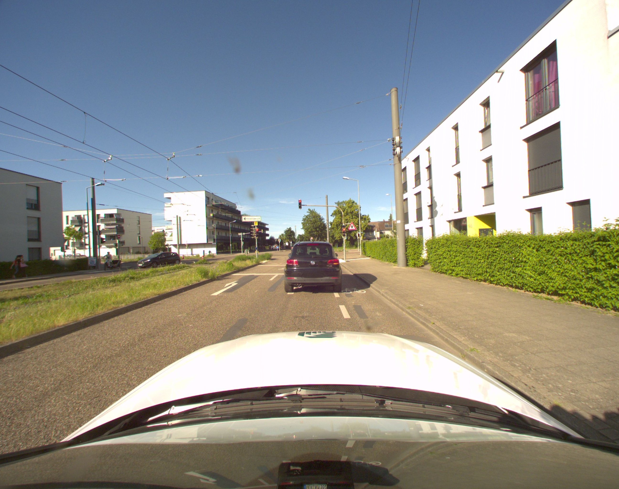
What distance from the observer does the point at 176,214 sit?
59.2 metres

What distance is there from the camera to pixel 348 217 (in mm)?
51042

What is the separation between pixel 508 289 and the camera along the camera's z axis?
6.15 m

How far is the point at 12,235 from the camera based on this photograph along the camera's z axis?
2007 cm

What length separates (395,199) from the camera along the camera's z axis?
42.7 feet

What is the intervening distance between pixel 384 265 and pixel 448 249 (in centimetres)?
537

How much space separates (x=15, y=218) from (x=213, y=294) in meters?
26.9

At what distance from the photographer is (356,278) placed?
1062cm

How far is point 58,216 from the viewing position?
23883mm

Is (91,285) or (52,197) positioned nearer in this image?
(91,285)

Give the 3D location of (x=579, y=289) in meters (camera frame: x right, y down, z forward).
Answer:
(5.34, 0.91, 4.66)

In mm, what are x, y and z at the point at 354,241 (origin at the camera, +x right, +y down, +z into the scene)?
(9823, -376, 55506)

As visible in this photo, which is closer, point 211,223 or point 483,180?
point 483,180

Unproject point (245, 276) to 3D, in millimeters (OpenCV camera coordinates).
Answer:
(-3375, 1627, 11422)

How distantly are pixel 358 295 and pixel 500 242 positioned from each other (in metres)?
4.23

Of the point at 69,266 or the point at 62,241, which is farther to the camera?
the point at 62,241

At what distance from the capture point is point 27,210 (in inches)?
837

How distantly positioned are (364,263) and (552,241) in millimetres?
11115

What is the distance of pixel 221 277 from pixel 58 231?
83.1 feet

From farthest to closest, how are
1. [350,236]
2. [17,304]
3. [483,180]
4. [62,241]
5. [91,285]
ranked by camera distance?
[350,236] > [62,241] > [483,180] > [91,285] > [17,304]

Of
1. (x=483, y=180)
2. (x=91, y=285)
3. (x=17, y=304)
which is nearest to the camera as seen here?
(x=17, y=304)

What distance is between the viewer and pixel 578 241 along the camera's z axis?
4.59m

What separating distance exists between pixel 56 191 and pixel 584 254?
37561mm
